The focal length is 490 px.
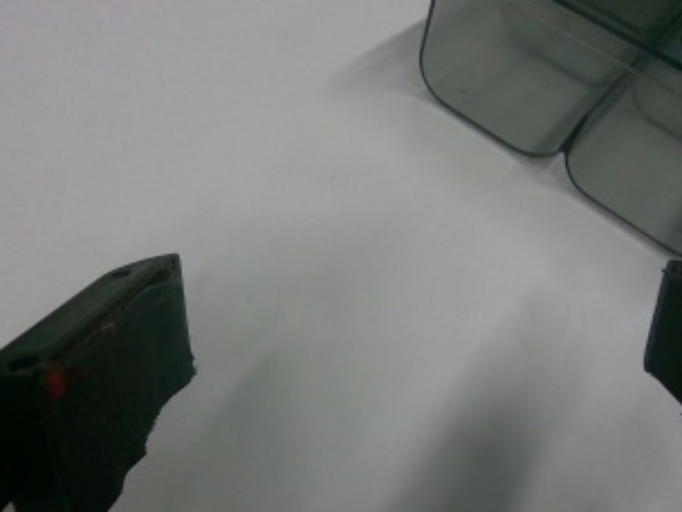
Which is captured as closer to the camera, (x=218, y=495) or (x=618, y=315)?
(x=218, y=495)

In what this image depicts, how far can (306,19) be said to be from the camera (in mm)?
194

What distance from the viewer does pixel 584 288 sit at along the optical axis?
0.445 feet

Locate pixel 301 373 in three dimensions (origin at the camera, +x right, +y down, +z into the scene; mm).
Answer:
(-9, 28, 114)

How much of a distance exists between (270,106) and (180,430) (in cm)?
10.5

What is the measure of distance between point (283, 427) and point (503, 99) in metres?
0.120

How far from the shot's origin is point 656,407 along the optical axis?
117mm

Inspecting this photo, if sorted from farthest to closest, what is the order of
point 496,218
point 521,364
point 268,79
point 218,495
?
point 268,79 → point 496,218 → point 521,364 → point 218,495

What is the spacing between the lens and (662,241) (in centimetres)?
14.6

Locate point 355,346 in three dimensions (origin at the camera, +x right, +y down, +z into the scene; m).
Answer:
(0.004, 0.022, 0.119)

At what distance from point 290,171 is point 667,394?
0.395 feet

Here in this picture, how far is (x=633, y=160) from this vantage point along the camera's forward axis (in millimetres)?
137

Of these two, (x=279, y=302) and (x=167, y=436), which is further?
(x=279, y=302)

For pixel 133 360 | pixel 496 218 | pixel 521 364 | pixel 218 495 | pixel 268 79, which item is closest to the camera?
pixel 133 360

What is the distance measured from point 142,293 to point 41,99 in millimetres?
112

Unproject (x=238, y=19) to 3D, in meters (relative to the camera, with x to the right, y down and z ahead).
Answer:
(-0.039, -0.091, 0.189)

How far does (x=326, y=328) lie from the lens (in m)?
0.121

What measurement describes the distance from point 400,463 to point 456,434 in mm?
15

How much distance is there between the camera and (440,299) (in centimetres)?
12.9

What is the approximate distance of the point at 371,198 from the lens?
0.146m

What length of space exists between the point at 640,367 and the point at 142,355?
120mm

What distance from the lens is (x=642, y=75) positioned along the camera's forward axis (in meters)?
0.121

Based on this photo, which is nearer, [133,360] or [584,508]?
[133,360]
